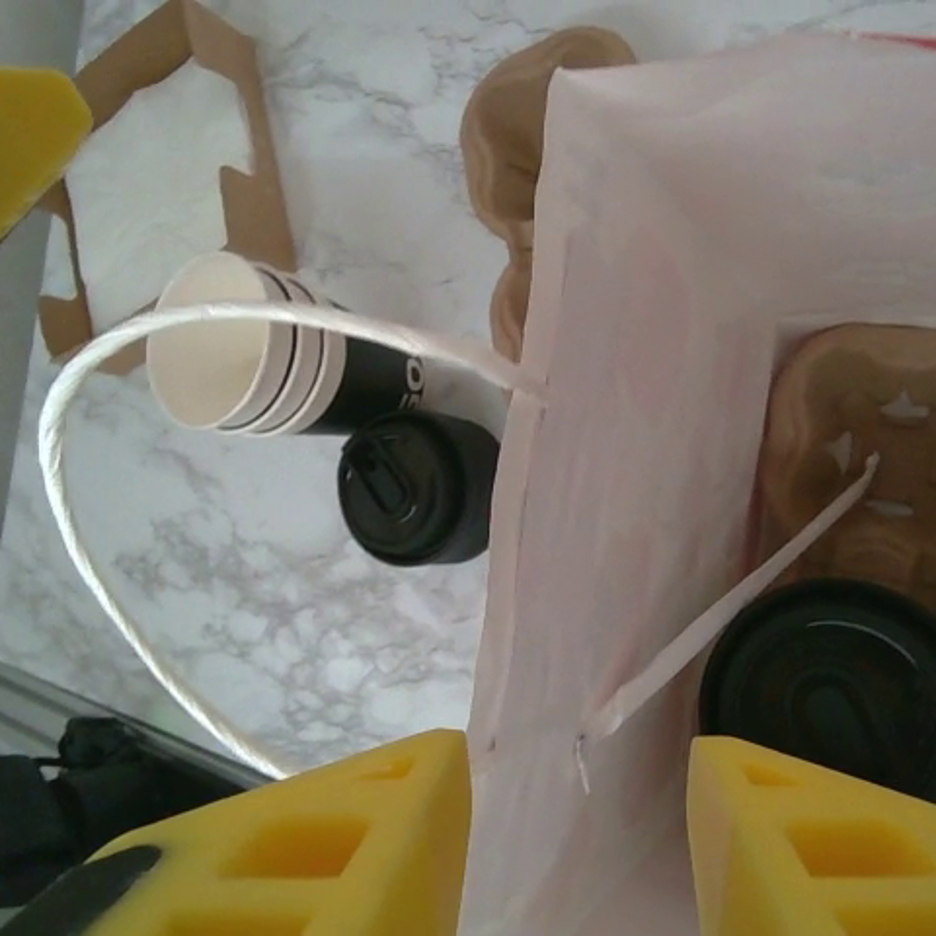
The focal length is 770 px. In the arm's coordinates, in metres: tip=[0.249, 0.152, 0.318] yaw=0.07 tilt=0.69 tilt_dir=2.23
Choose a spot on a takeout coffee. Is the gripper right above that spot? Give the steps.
Takeout coffee: pixel (849, 683)
Spot straight below the gripper: (803, 648)
Error right in the image ≈ 0.013 m
Error up in the image ≈ -0.010 m
Image right, in the arm's axes = (cos(yaw), sin(yaw)) = (cos(0.07), sin(0.07)) = (0.998, 0.070)
Image up, in the arm's axes = (-sin(yaw), cos(yaw)) = (-0.070, 0.998)
Move = error right · image right + error up · image up = 0.013 · (0.998, 0.070) + (-0.010) · (-0.070, 0.998) = (0.014, -0.009) m
Target = tip + move = (0.249, 0.152) + (0.014, -0.009) = (0.263, 0.143) m
Length of the move = √(0.014² + (-0.009)²) = 0.017 m
Lined up (within 0.02 m)? 0.017 < 0.02, so yes
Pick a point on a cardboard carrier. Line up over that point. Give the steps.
Cardboard carrier: pixel (897, 418)
Spot straight below the gripper: (803, 648)
Error right in the image ≈ 0.026 m
Error up in the image ≈ 0.095 m
Image right, in the arm's axes = (cos(yaw), sin(yaw)) = (cos(0.07), sin(0.07)) = (0.998, 0.070)
Image up, in the arm's axes = (-sin(yaw), cos(yaw)) = (-0.070, 0.998)
Move = error right · image right + error up · image up = 0.026 · (0.998, 0.070) + 0.095 · (-0.070, 0.998) = (0.019, 0.097) m
Target = tip + move = (0.249, 0.152) + (0.019, 0.097) = (0.268, 0.249) m
Length of the move = √(0.019² + 0.097²) = 0.099 m
Already lined up (within 0.02 m)? 0.099 ≥ 0.02, so no
